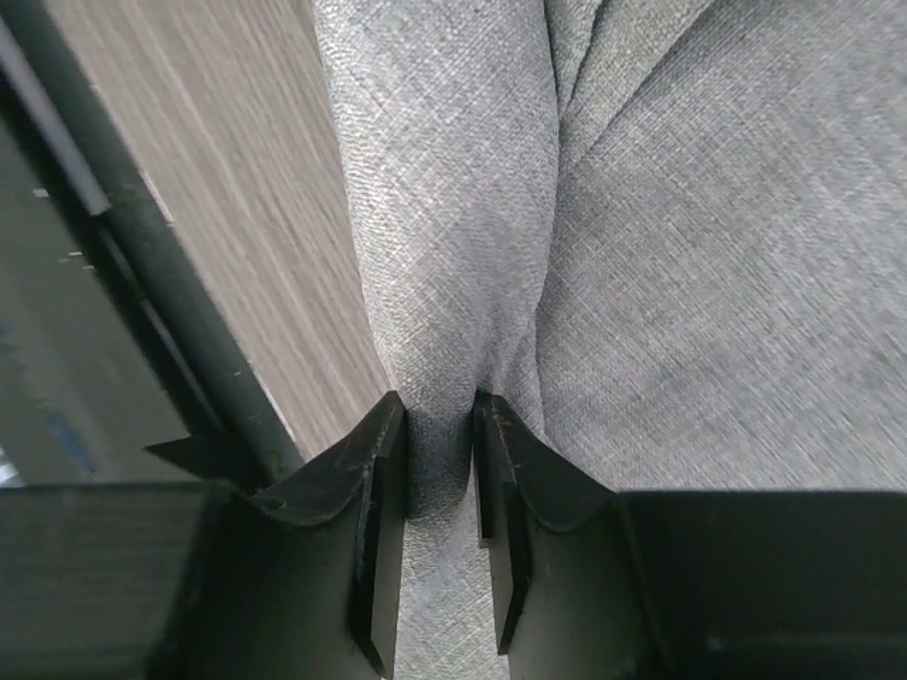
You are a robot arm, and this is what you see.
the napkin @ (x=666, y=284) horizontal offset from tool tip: Right: 55 mm.
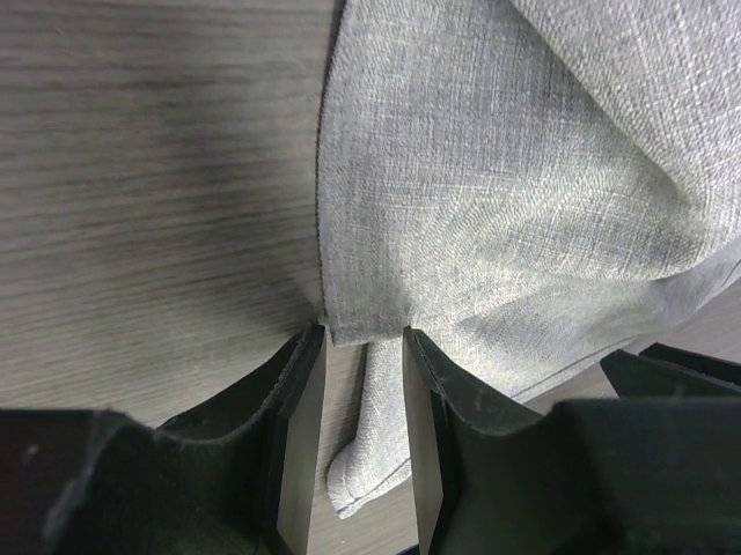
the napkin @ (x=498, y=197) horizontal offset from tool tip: Right: 43 mm.
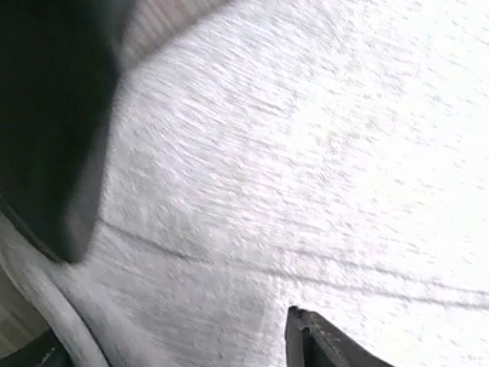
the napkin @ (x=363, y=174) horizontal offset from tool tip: Right: 58 mm.
